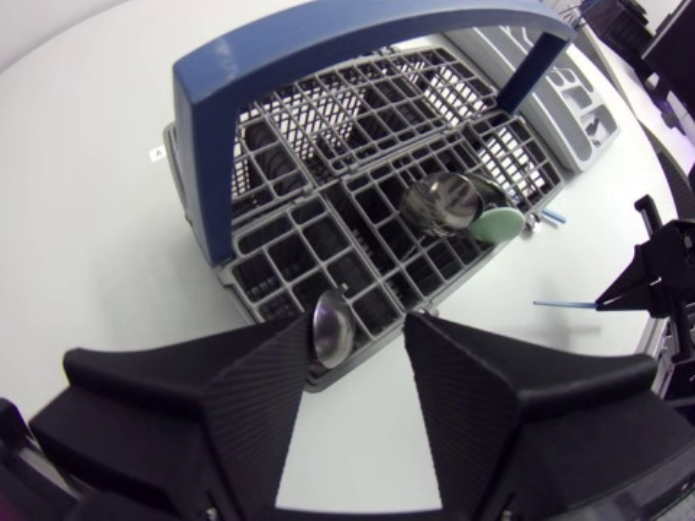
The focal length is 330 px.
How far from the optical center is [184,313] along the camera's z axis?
9.00 inches

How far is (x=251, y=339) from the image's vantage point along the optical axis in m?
0.071

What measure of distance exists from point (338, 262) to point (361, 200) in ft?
0.113

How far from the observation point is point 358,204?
150mm

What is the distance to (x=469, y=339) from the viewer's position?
0.071 metres

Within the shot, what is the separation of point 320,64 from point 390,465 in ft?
0.875

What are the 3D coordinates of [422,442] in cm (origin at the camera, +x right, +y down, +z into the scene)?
(5.9, 15.0, 23.6)

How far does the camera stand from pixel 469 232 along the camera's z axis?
15.6cm

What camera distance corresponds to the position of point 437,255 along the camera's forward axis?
6.20 inches

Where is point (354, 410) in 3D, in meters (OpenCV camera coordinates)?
(0.004, 0.116, 0.234)

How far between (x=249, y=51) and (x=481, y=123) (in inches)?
7.20

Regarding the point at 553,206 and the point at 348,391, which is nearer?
the point at 348,391

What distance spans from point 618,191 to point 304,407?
0.574 metres

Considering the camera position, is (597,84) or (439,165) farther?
(597,84)

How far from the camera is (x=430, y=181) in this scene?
0.138 meters

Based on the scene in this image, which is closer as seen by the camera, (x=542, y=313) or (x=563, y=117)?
(x=542, y=313)

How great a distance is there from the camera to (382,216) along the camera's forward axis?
0.159m
